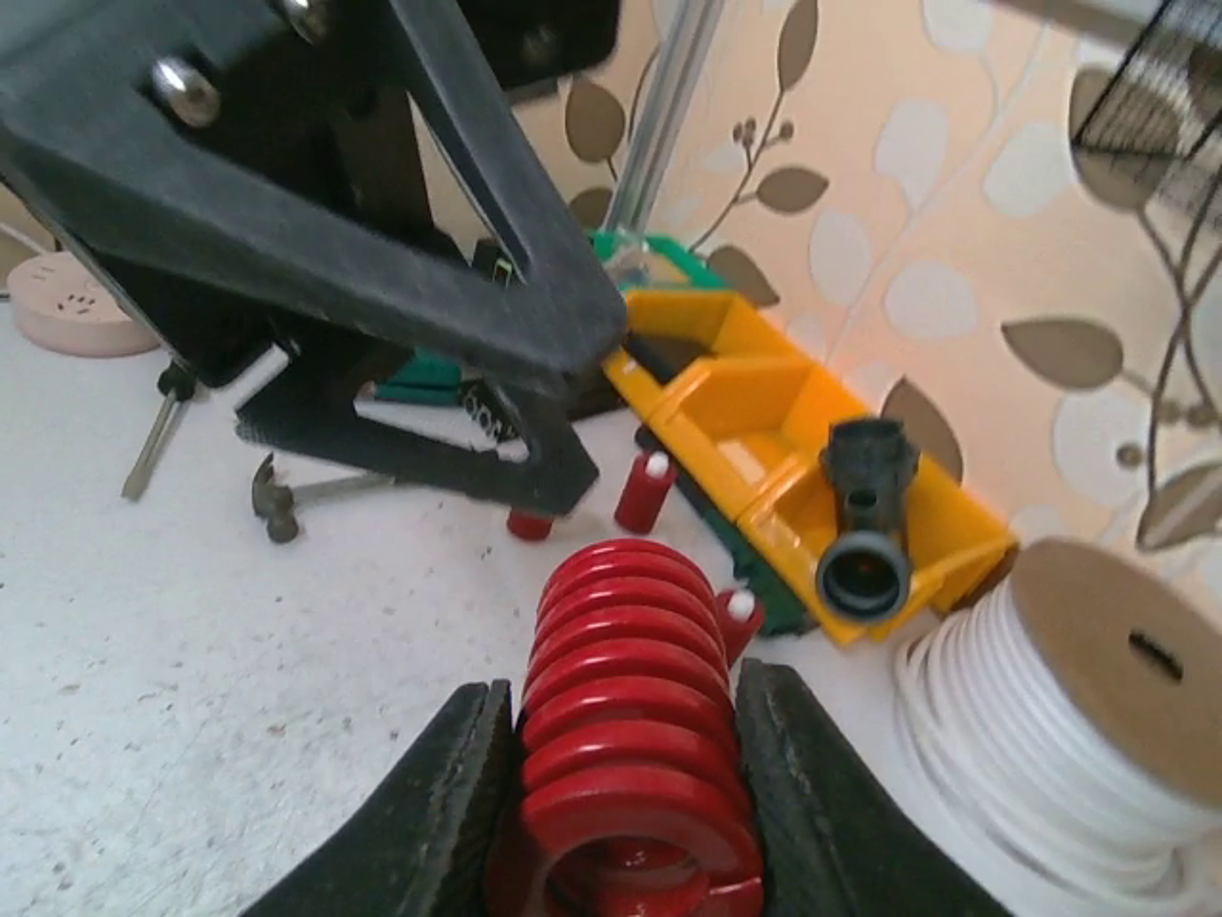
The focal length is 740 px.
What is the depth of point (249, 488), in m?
0.462
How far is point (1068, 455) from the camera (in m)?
0.517
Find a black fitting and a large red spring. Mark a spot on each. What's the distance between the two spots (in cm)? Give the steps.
Black fitting: at (863, 574), depth ≈ 47.9 cm
Large red spring: at (631, 822), depth ≈ 7.5 cm
Offset in the image plane ≈ 16.9 cm
Depth offset = 47.9 − 7.5 = 40.4 cm
Straight-line distance = √(offset in the image plane² + depth offset²) = √(16.9² + 40.4²) = 43.8 cm
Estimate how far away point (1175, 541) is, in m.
0.473
